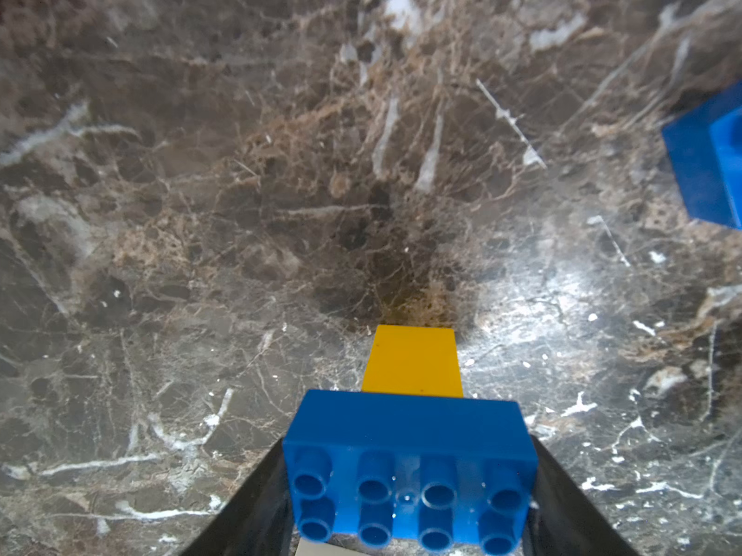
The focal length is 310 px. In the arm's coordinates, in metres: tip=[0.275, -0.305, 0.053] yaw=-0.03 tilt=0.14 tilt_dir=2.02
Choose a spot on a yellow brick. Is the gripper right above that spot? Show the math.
Yellow brick: at (412, 361)
Where the gripper would land: (405, 454)
Gap right in the image ~ 0.001 m
Gap up in the image ~ 0.017 m
Image right, in the arm's axes = (cos(yaw), sin(yaw)) = (cos(-0.03), sin(-0.03)) = (1.000, -0.030)
Image up, in the arm's axes = (-sin(yaw), cos(yaw)) = (0.030, 1.000)
Move = gap right * image right + gap up * image up = 0.001 * (1.000, -0.030) + 0.017 * (0.030, 1.000) = (0.002, 0.017) m
Goal = tip + move = (0.275, -0.305) + (0.002, 0.017) = (0.277, -0.288) m
Length of the move = sqrt(0.002**2 + 0.017**2) = 0.017 m
Lined up (within 0.02 m)? 0.017 < 0.02, so yes
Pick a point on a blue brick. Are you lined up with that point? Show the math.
Blue brick: at (410, 433)
Where the gripper would land: (405, 454)
Gap right in the image ~ 0.001 m
Gap up in the image ~ 0.017 m
Image right, in the arm's axes = (cos(yaw), sin(yaw)) = (cos(-0.03), sin(-0.03)) = (1.000, -0.030)
Image up, in the arm's axes = (-sin(yaw), cos(yaw)) = (0.030, 1.000)
Move = gap right * image right + gap up * image up = 0.001 * (1.000, -0.030) + 0.017 * (0.030, 1.000) = (0.002, 0.017) m
Goal = tip + move = (0.275, -0.305) + (0.002, 0.017) = (0.277, -0.288) m
Length of the move = sqrt(0.002**2 + 0.017**2) = 0.017 m
Lined up (within 0.02 m)? 0.017 < 0.02, so yes
